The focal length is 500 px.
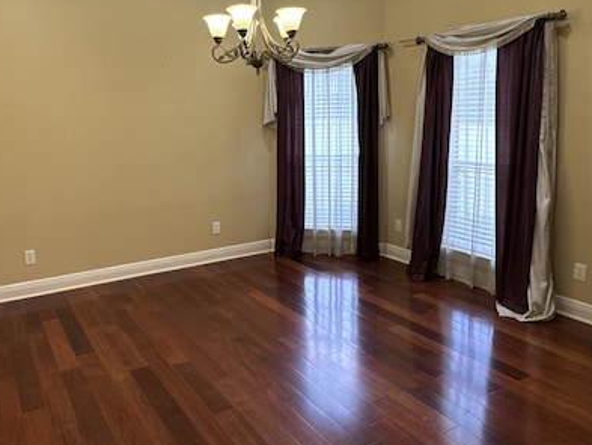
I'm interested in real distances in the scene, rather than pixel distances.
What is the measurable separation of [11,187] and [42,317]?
106 cm

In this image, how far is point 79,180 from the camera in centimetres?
407

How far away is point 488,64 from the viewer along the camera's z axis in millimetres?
3856

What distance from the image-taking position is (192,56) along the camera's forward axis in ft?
14.6

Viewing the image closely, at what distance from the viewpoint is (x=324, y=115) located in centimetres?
485

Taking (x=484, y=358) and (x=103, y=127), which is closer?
(x=484, y=358)

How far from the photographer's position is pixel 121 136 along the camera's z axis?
4.20 meters

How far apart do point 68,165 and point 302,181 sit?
2185mm

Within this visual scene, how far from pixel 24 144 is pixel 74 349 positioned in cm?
172

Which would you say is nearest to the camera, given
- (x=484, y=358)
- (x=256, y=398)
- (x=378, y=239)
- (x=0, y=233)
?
(x=256, y=398)

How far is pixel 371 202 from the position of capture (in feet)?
16.0

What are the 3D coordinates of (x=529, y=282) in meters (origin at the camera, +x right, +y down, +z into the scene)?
(1.61, 0.40, 3.76)

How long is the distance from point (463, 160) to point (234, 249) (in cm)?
231

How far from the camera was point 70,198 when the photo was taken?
13.3 ft

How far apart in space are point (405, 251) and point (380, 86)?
61.6 inches

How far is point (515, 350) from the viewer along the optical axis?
331cm

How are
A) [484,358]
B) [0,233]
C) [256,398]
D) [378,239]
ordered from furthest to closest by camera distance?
[378,239] > [0,233] > [484,358] > [256,398]

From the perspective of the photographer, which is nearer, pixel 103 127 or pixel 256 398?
pixel 256 398

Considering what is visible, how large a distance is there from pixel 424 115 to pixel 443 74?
370 mm

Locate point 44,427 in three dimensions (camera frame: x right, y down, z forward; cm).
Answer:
(-122, 98, 240)

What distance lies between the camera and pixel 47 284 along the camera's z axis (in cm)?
409

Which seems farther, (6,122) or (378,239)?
(378,239)

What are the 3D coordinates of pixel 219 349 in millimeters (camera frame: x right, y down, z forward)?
(-497, 790, 3223)
